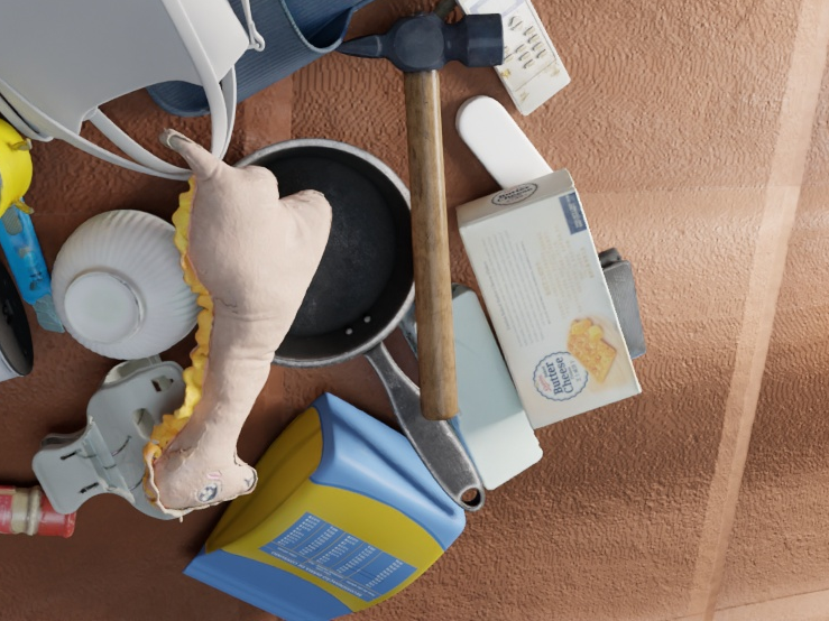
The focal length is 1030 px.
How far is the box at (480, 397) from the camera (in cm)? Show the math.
Endpoints: (412, 308), (506, 482)
True span ~ 17.9 cm
Span in the image = sqrt((506 - 412)**2 + (482 - 308)**2) = 198 px
Depth = focal length * true span / span in the image = 1030 * 17.9 / 198 = 93.1 cm
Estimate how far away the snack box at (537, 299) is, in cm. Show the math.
Endpoints: (509, 187), (586, 412)
True span ~ 20.7 cm
Span in the image = sqrt((586 - 509)**2 + (412 - 187)**2) = 238 px
Depth = focal length * true span / span in the image = 1030 * 20.7 / 238 = 89.6 cm
